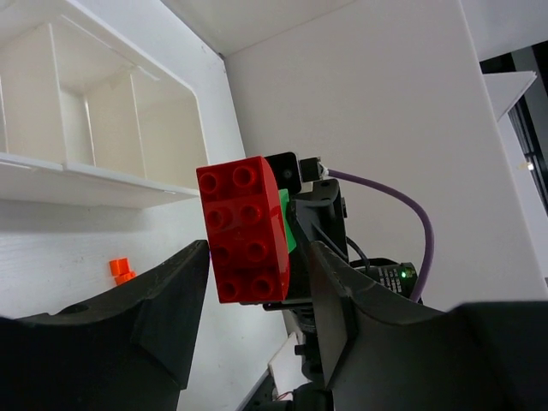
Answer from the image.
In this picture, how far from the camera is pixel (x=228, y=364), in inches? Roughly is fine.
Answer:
Approximately 20 inches.
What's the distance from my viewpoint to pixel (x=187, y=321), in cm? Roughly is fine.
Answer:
About 11 centimetres.
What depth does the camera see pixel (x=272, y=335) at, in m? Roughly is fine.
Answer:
The depth is 0.69 metres.
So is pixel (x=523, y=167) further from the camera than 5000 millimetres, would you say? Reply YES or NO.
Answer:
NO
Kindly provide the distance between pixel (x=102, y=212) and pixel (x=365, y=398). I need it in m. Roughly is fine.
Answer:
Close to 0.35 metres.
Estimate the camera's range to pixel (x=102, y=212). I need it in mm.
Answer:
That's 350 millimetres.
